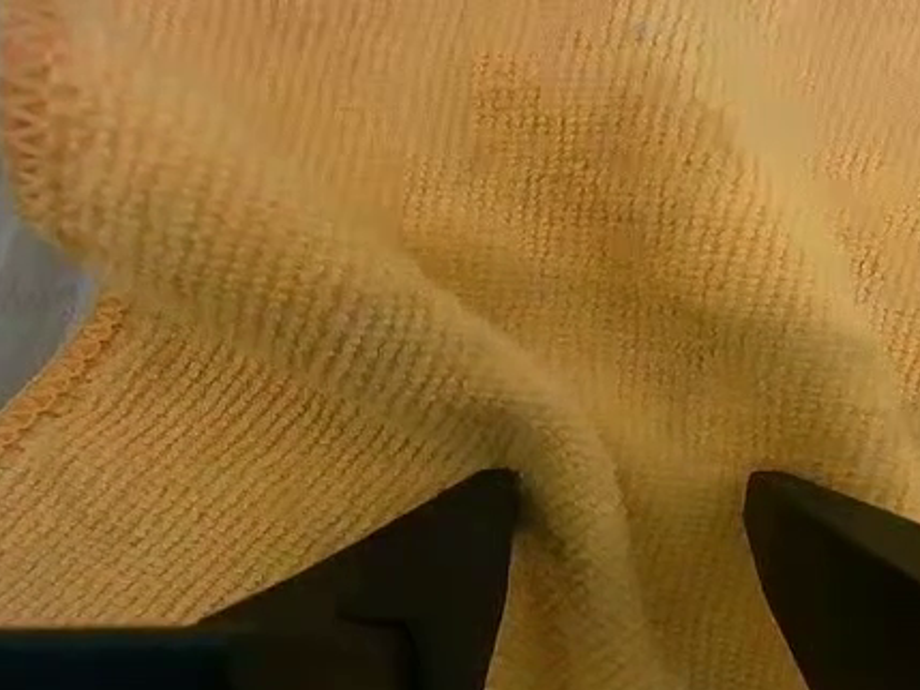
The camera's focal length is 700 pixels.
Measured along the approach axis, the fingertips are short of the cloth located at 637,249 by 1.3cm.
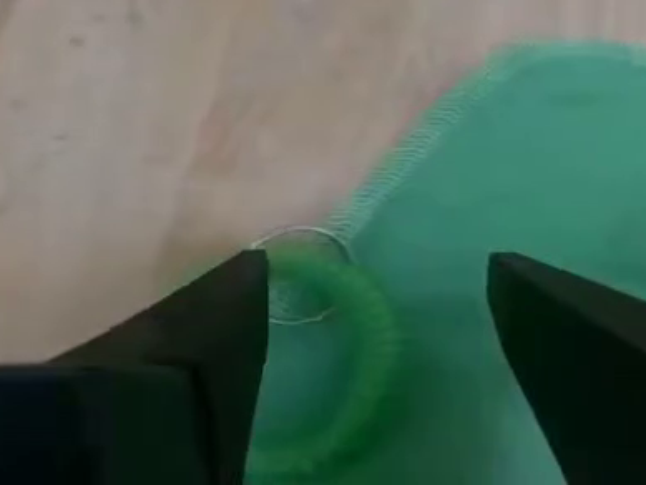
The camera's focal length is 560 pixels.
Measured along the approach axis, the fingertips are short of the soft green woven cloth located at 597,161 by 2.8cm.
